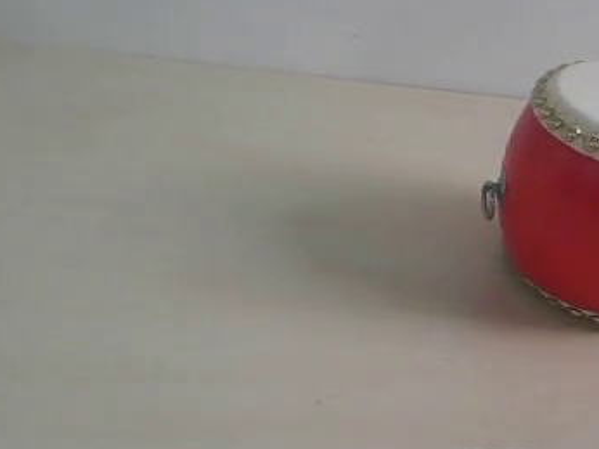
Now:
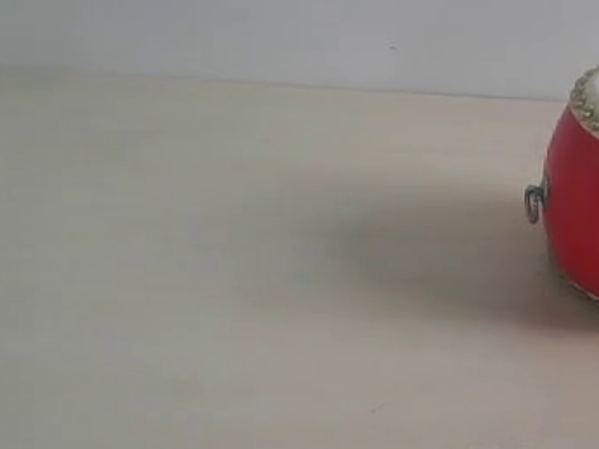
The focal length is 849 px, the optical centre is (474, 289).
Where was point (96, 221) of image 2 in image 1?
[40, 198]
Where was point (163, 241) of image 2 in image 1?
[111, 222]
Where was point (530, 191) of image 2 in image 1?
[487, 187]
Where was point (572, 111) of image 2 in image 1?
[532, 109]
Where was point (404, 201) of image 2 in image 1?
[360, 192]
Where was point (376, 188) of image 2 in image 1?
[332, 177]
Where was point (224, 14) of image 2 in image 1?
out of view
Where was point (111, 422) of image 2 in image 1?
[51, 405]
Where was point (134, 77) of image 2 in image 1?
[85, 52]
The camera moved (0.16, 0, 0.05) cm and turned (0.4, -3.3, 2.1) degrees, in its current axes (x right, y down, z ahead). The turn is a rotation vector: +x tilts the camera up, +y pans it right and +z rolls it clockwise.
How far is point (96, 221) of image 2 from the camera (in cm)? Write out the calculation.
In image 1: (40, 198)
Lens distortion: small
Corrected for the turn = (40, 198) rotated by (-0.4, 3.3, -2.1) degrees = (97, 221)
Parallax in x = 97 - 96 = 1 px, too small to triangulate
Estimated depth ≈ 48.3 cm
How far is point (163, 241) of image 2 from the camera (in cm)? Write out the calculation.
In image 1: (111, 222)
Lens distortion: small
Corrected for the turn = (111, 222) rotated by (-0.4, 3.3, -2.1) degrees = (166, 242)
Parallax in x = 166 - 163 = 3 px, too small to triangulate
Estimated depth ≈ 47.2 cm
